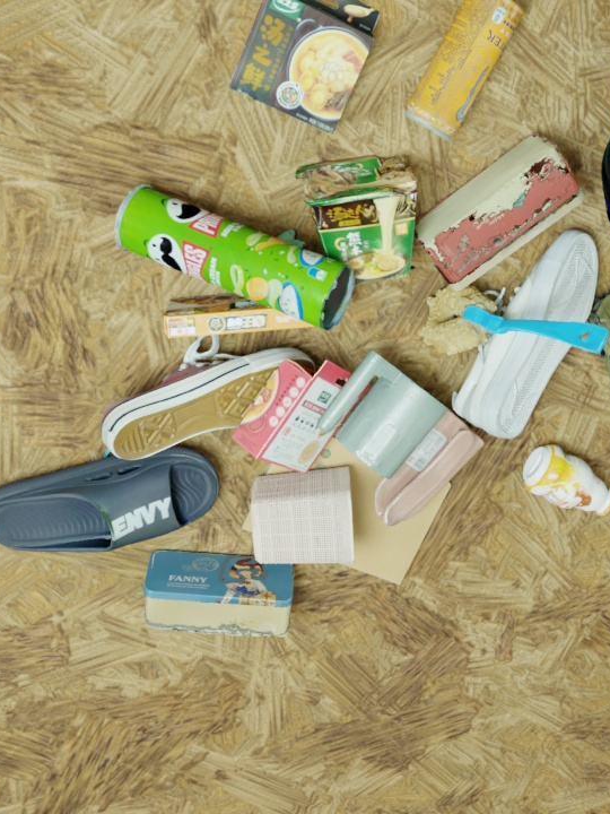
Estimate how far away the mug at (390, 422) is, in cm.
112.9
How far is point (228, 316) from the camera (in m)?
1.079
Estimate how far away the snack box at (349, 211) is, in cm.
106.3
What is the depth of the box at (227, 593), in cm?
119.6
